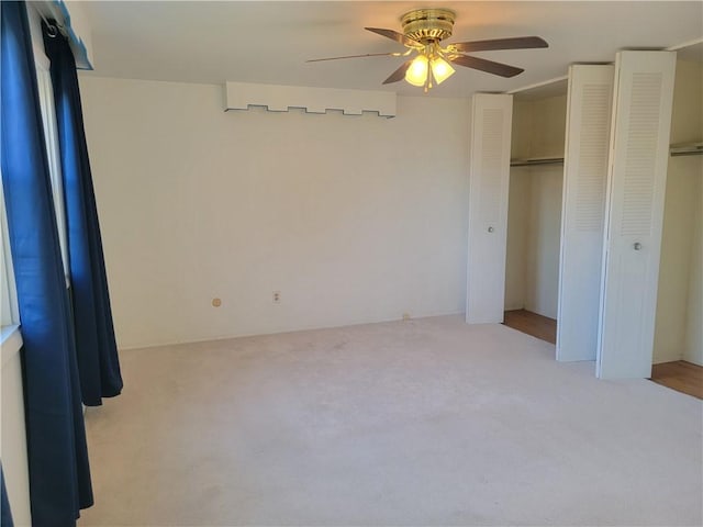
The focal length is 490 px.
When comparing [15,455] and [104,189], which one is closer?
[15,455]

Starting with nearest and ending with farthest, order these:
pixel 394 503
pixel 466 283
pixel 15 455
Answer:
pixel 15 455 → pixel 394 503 → pixel 466 283

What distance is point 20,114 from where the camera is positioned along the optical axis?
1688 mm

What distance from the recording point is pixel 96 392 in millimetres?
2879

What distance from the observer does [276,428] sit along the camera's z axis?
293 centimetres

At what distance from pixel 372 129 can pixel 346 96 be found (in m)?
0.46

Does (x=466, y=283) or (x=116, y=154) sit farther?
(x=466, y=283)

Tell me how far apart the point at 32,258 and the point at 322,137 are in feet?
11.1

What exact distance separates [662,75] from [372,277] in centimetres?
298

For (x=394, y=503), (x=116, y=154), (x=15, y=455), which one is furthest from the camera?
(x=116, y=154)

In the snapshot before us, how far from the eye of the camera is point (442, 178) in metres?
5.28

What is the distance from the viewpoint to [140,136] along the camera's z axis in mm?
4234

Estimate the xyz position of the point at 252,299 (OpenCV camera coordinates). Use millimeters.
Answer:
(-961, 345, 4750)

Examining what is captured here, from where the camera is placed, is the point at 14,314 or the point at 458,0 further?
the point at 458,0

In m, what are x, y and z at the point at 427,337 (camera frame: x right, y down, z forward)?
(0.73, 0.71, 4.68)

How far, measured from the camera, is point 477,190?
4.96 m

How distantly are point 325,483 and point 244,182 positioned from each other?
2.98m

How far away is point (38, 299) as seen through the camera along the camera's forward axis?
1784 mm

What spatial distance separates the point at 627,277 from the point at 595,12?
1.88 m

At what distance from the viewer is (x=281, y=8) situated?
8.22 feet

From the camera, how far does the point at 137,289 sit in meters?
4.39

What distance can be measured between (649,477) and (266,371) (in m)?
2.57

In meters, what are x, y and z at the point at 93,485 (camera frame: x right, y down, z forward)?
(-1.25, 1.08, 2.38)
